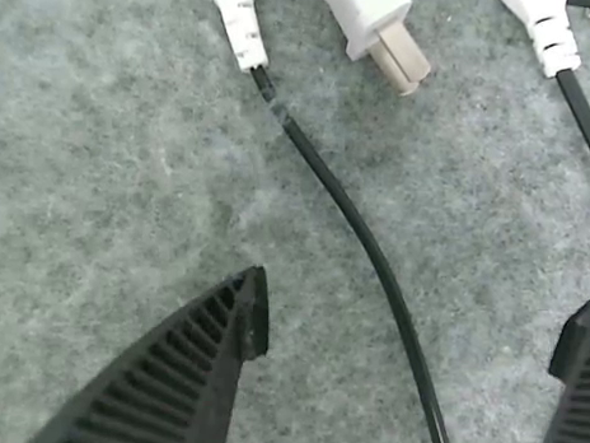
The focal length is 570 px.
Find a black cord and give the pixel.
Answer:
(375, 253)

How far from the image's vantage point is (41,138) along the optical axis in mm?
130

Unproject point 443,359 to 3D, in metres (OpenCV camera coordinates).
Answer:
(0.036, 0.033, 0.139)

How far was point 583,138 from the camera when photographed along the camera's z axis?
0.497ft

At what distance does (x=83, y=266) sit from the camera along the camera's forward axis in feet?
0.422

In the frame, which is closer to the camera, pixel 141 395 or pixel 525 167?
pixel 141 395

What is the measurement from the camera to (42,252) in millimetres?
127

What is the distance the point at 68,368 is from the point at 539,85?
13.5 centimetres

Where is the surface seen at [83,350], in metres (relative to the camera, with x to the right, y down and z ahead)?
(-0.045, 0.028, 0.127)

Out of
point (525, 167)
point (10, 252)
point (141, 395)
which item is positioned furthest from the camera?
point (525, 167)

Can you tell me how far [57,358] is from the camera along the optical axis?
0.413 feet

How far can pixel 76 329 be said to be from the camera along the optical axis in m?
0.127

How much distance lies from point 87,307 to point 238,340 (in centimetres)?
3.8

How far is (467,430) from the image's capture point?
0.454 feet

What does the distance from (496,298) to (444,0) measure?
3.11 inches

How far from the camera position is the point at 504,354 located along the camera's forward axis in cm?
14.2
